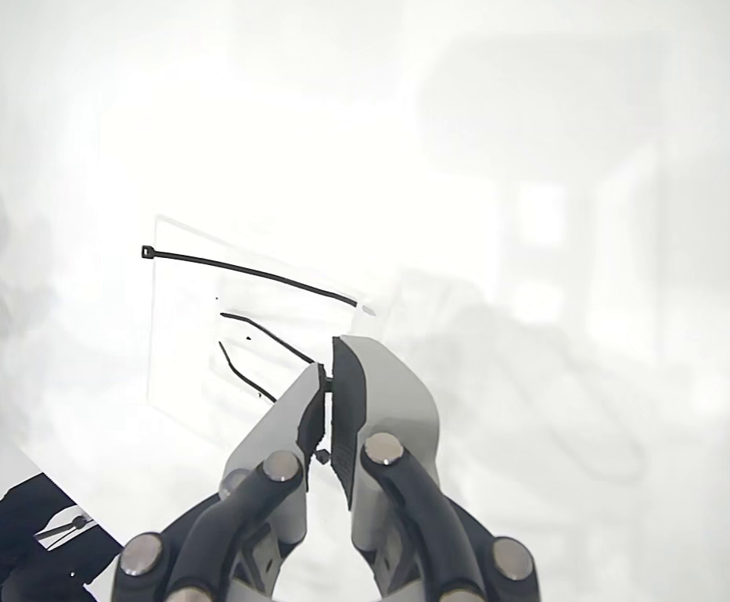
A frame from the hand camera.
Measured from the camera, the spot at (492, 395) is 15 centimeters away.
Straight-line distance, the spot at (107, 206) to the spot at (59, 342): 13 centimeters.
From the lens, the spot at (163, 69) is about 18 centimeters away.
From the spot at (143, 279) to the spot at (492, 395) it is 20 centimeters.
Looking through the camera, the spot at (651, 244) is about 12 centimeters away.
